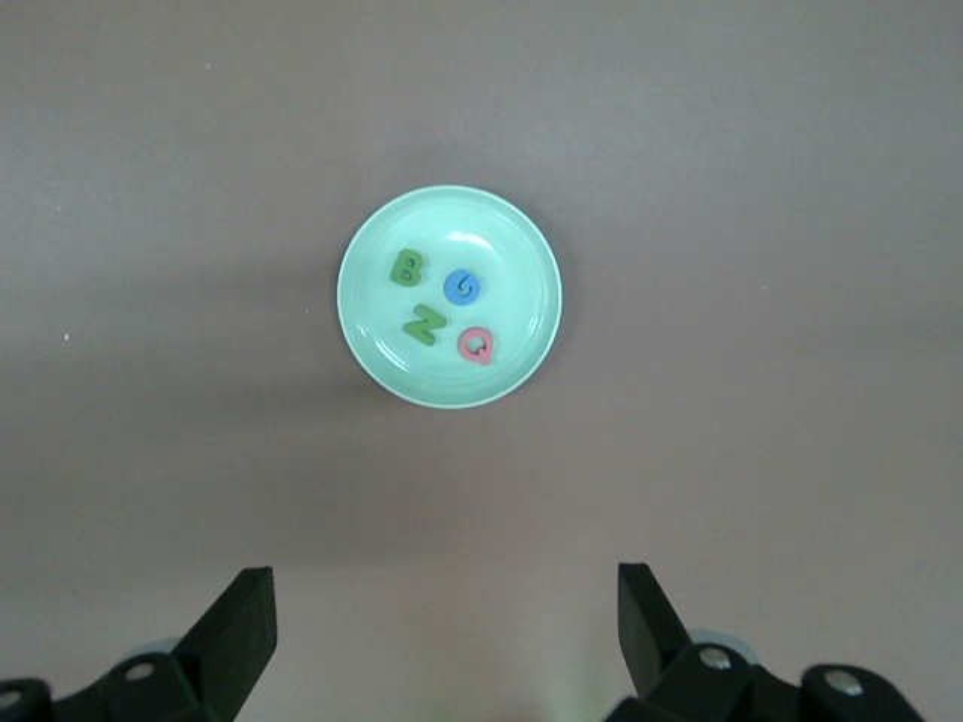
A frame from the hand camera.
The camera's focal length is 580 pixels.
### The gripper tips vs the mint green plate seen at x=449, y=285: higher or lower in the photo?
In the photo, the gripper tips appear lower than the mint green plate seen at x=449, y=285.

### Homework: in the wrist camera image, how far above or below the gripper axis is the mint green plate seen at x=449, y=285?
Jog 3.5 inches up.

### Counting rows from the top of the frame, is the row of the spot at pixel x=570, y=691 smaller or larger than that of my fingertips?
The row number is larger for the spot at pixel x=570, y=691.

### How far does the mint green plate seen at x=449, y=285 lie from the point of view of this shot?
Close to 20.7 inches.

